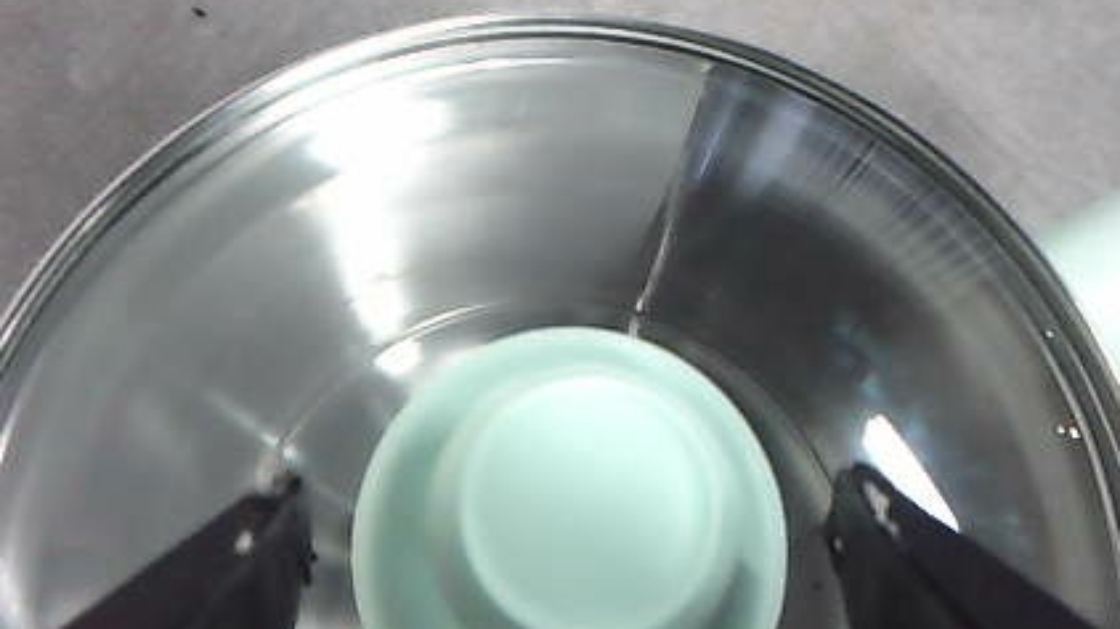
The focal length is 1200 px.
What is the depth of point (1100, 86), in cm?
34.9
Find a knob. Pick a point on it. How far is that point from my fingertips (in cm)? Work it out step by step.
Where the fingertips would meet: at (581, 508), depth ≈ 12.3 cm
Knob: at (569, 542), depth ≈ 11.5 cm
Forward = object depth − fingertip depth = 11.5 − 12.3 = -0.8 cm
Right of the fingertips ≈ -0.1 cm
Down from the fingertips ≈ 0.1 cm
Distance = √(forward² + right² + down²) = √((-0.8)² + (-0.1)² + 0.1²) = 0.8 cm
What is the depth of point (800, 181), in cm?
18.2
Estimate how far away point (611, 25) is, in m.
0.179
